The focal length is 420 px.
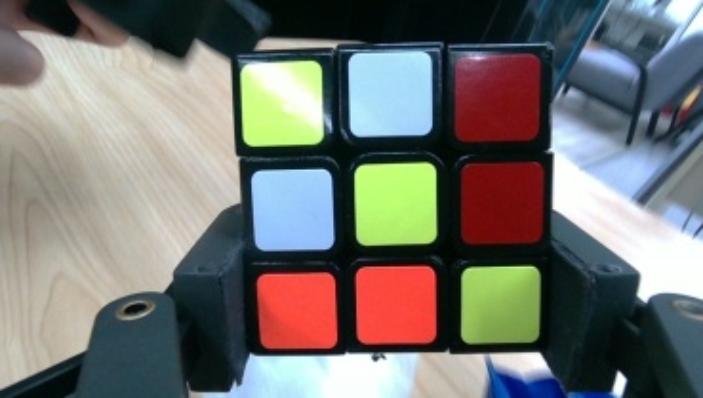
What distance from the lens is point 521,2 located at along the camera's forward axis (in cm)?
123.6

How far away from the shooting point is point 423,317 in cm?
8.1

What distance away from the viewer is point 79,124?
284 millimetres

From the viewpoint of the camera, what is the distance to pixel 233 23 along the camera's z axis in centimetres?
16.6

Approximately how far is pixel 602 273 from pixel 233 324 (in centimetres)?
6.4

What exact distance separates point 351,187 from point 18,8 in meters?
0.167

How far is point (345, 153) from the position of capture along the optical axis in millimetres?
79

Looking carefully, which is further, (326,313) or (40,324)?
(40,324)

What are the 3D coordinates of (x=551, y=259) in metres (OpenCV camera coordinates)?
(0.039, 0.012, 0.081)

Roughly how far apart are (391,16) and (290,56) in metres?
1.521

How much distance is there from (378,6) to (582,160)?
1577 mm

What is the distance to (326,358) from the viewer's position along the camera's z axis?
187 millimetres

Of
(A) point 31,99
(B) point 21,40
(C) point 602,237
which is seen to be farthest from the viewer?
(C) point 602,237

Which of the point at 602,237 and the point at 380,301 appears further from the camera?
the point at 602,237

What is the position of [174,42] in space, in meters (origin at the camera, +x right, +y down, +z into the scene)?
(-0.073, -0.065, 0.171)

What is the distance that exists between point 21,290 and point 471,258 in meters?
0.193

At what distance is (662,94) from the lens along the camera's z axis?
109.56 inches

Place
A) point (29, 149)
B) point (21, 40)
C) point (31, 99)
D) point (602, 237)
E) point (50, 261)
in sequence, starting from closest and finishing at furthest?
1. point (21, 40)
2. point (50, 261)
3. point (29, 149)
4. point (31, 99)
5. point (602, 237)

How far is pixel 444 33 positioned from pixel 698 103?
2752 mm

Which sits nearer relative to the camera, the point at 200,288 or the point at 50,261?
the point at 200,288

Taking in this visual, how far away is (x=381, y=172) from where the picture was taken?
7.8cm

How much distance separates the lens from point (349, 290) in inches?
3.17

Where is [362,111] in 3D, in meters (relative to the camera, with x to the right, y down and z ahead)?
(0.002, -0.016, 0.078)
